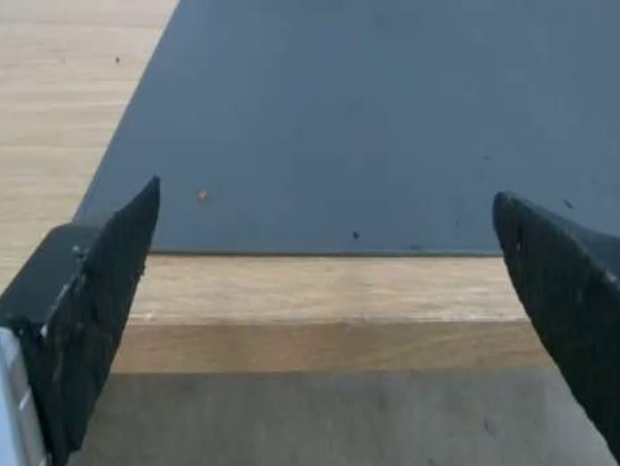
From this vantage point, how far off is the spot at (332, 437)? Roughly is fine. Answer in a sentence. The spot at (332, 437) appears at a camera distance of 41 inches.
From this vantage point, how far off is the spot at (513, 31)? Roughly is fine. Answer in a sentence. The spot at (513, 31) lies at roughly 14 inches from the camera.
Tell me how much more distant the spot at (68, 103) is than the spot at (404, 204). Roughly is fine. Answer in a sentence. The front-to-back separation from the spot at (404, 204) back to the spot at (68, 103) is 2 inches.
